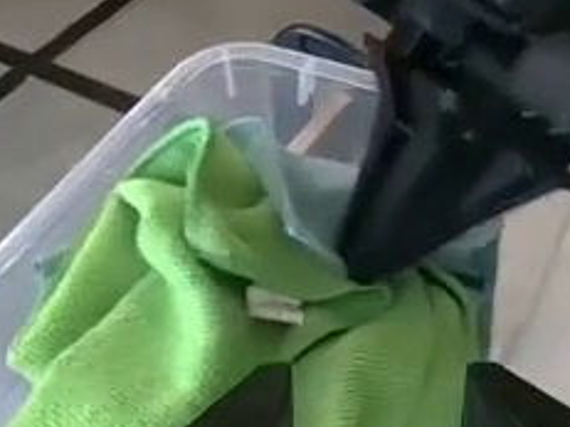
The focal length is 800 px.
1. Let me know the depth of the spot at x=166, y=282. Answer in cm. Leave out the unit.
26.3
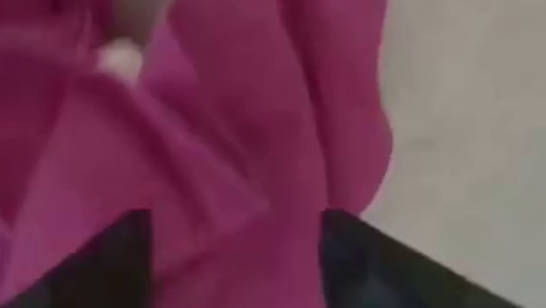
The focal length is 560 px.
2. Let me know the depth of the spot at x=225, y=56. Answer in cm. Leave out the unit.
15.5
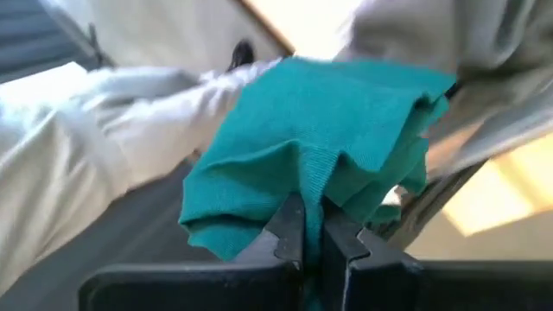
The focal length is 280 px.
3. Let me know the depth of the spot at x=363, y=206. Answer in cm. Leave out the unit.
11.9
